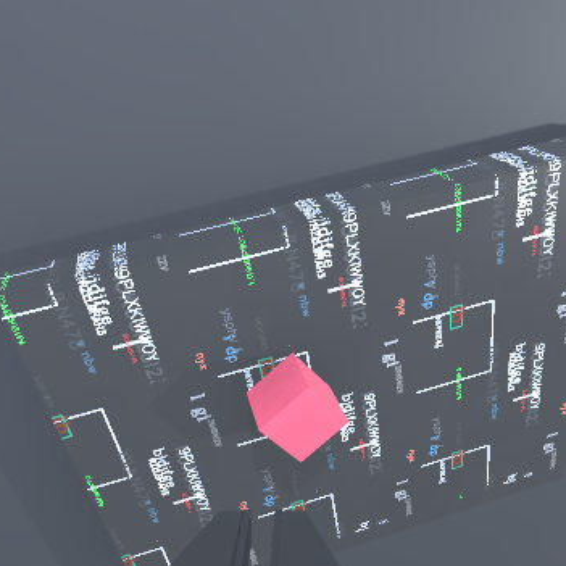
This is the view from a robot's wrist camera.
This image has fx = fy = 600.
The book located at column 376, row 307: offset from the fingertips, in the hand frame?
37 millimeters right, 19 millimeters up and 116 millimeters forward
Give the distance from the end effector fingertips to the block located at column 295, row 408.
88 millimeters
